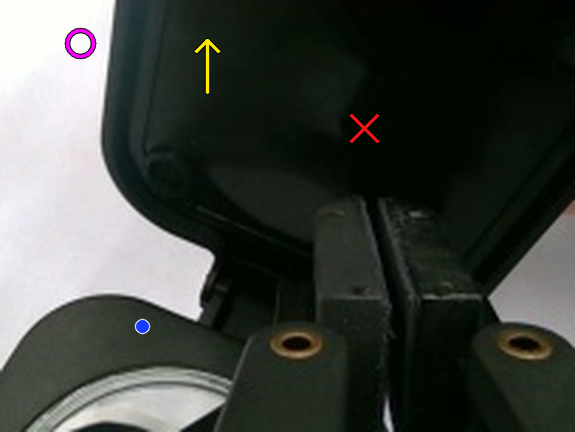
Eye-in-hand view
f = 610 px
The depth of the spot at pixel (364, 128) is 9.6 centimeters.
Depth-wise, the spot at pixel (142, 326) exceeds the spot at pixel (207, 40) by 2.3 centimeters.
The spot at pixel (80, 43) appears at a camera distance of 26.3 centimeters.
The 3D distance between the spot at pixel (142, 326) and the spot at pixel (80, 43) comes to 18.4 centimeters.
